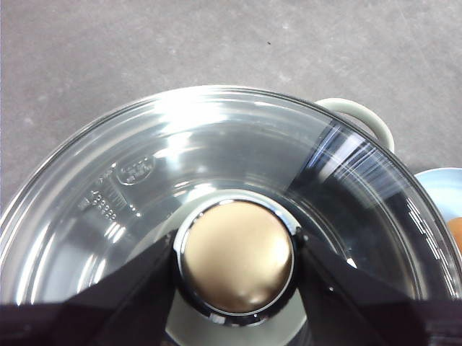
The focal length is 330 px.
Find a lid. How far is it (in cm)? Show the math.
Pixel: (123, 184)
Edge pixels: (17, 196), (422, 191)
Size in pixels = √((422 - 17)² + (196 - 191)²) = 405 px
True size ≈ 20.9 cm
Depth = focal length · true size / size in pixels = 330 · 20.9 / 405 = 17.0 cm
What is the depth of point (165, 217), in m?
0.192
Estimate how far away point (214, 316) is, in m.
0.104
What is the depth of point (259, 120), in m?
0.188
